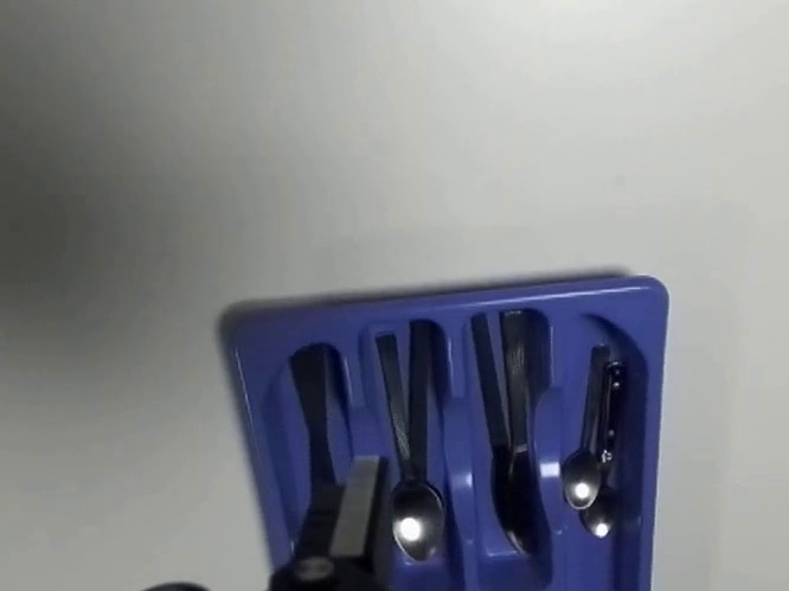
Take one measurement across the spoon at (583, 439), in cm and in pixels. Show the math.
Actual size ~ 10.2 cm
Edge pixels: (580, 510), (587, 374)
Size in the image = sqrt((587 - 580)**2 + (510 - 374)**2) = 136 px
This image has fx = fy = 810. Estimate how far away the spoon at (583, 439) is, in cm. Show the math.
Distance = focal length * actual size / size in the image = 810 * 10.2 / 136 = 60.8 cm
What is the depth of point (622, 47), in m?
0.492
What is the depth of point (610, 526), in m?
0.616
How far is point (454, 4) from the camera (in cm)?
47.1
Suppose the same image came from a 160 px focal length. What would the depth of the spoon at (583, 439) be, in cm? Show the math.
Distance = focal length * actual size / size in the image = 160 * 10.2 / 136 = 12.0 cm
